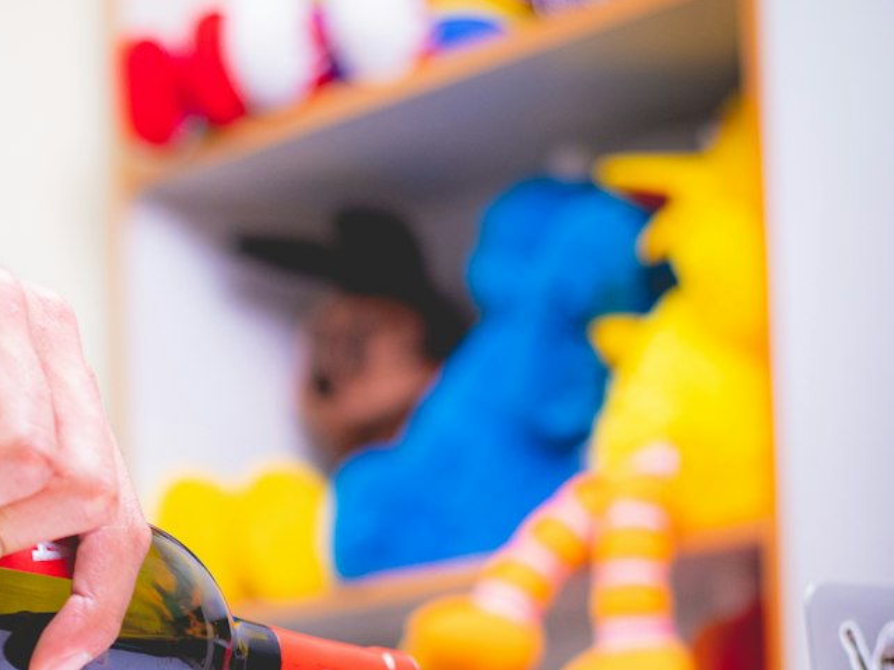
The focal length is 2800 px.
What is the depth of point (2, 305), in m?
0.91
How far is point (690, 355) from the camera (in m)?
1.53
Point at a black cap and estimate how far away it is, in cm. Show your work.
Location: (368, 267)
Opposite edges: (242, 234), (466, 315)
Size in the image = √((466 - 242)² + (315 - 234)²) = 238 px
Real size ≈ 15.5 cm
Depth = focal length · real size / size in the image = 2800 · 15.5 / 238 = 182.4 cm
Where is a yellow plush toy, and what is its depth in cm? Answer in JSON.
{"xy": [637, 466], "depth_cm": 152.7}
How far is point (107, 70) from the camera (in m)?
1.91
